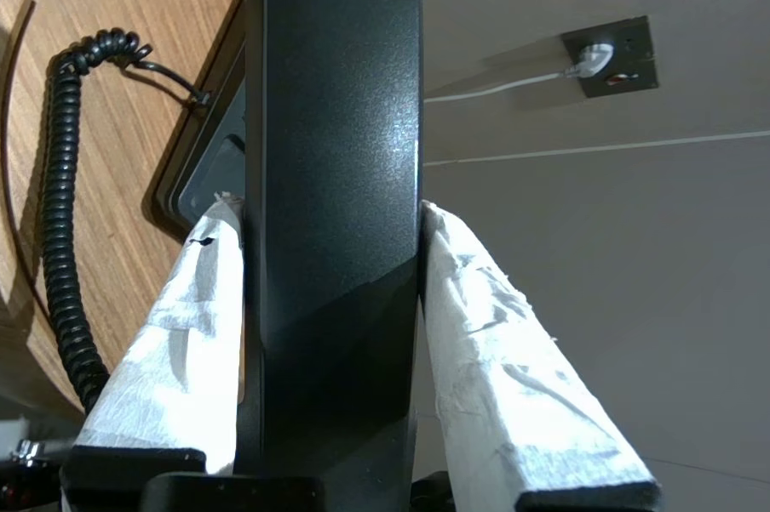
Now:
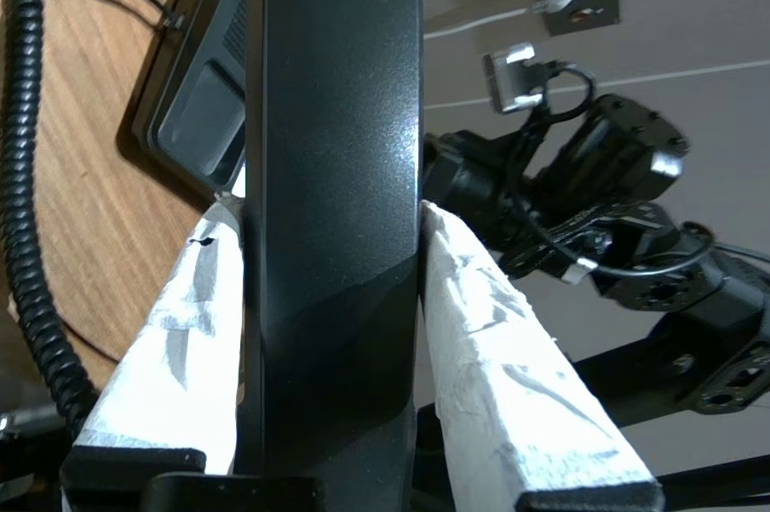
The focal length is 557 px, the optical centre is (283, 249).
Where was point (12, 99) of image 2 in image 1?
[50, 173]
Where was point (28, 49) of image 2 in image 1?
[67, 130]
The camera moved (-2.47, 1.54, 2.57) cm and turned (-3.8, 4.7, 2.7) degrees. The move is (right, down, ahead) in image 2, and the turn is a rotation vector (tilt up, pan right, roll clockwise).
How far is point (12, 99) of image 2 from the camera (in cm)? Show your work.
Match in image 1: (50, 173)
Lens distortion: small
Corrected for the turn = (50, 173) rotated by (3.8, -4.7, -2.7) degrees = (-13, 144)
Parallax in y = 144 − 99 = 45 px
Pixels from centre = 144 − 249 = -105 px
Depth = (focal length × move down − pixels from centre × move ahead) / parallax = (557 × 1.54 − (-105) × 2.57) / 45 = (857.78 − (-269.85)) / 45 = 1127.63 / 45 = 25.1 cm
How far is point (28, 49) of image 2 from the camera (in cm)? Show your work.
Match in image 1: (67, 130)
Lens distortion: small
Corrected for the turn = (67, 130) rotated by (3.8, -4.7, -2.7) degrees = (2, 98)
Parallax in y = 98 − 49 = 49 px
Pixels from centre = 98 − 249 = -151 px
Depth = (focal length × move down − pixels from centre × move ahead) / parallax = (557 × 1.54 − (-151) × 2.57) / 49 = (857.78 − (-388.07)) / 49 = 1245.85 / 49 = 25.4 cm
